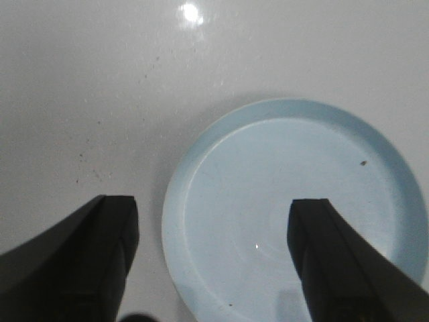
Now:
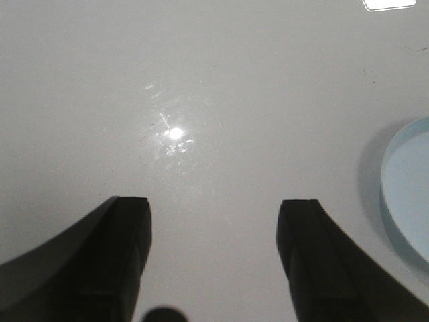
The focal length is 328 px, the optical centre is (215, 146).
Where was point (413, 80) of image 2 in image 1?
out of view
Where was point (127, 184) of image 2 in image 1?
[117, 141]
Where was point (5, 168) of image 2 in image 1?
out of view
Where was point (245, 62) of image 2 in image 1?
out of view
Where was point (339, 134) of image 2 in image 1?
out of view
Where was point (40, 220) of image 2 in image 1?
[1, 177]
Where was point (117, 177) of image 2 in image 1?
[104, 128]
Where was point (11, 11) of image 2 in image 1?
out of view
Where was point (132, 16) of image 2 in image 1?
out of view
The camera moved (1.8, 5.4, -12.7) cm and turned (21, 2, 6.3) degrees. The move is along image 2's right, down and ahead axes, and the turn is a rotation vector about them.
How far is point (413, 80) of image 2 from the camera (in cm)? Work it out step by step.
Match in image 1: out of view, so can't triangulate
Depth by eye ≈ 41.3 cm
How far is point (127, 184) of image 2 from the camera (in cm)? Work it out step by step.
Match in image 1: (117, 141)
Lens distortion: small
Corrected for the turn = (117, 141) rotated by (-21, -2, -6.3) degrees = (104, 280)
Shift in y = 280 − 184 = 96 px
Pixels from centre = 280 − 146 = 134 px
Depth = (focal length × move down − pixels from centre × move ahead) / shift = (328 × 5.4 − 134 × (-12.7)) / 96 = (1771.2 − (-1701.8)) / 96 = 3473 / 96 = 36.2 cm
